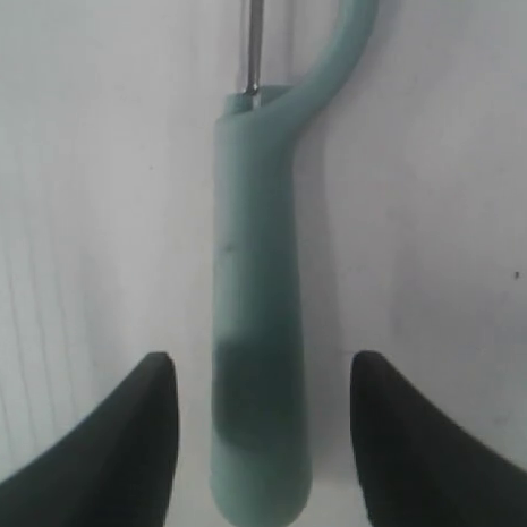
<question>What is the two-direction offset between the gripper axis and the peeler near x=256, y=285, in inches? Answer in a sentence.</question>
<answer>In the gripper frame, pointing the fingers straight at the peeler near x=256, y=285 calls for a shift of 0.1in left and 0.9in up.</answer>
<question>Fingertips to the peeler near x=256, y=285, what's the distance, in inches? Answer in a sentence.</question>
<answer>The separation between the fingertips and the peeler near x=256, y=285 measures 1.0in.</answer>
